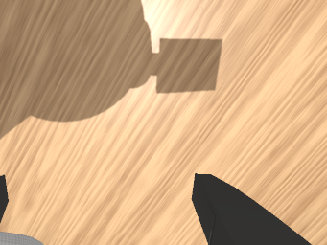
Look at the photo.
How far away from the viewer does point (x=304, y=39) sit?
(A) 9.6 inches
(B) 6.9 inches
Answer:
(A) 9.6 inches
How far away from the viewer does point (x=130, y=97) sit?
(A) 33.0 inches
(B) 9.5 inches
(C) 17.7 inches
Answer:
(B) 9.5 inches
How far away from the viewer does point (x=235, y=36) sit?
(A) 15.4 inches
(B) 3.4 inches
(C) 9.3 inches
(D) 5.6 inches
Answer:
(C) 9.3 inches
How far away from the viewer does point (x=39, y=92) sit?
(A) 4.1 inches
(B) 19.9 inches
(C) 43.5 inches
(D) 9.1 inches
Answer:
(D) 9.1 inches
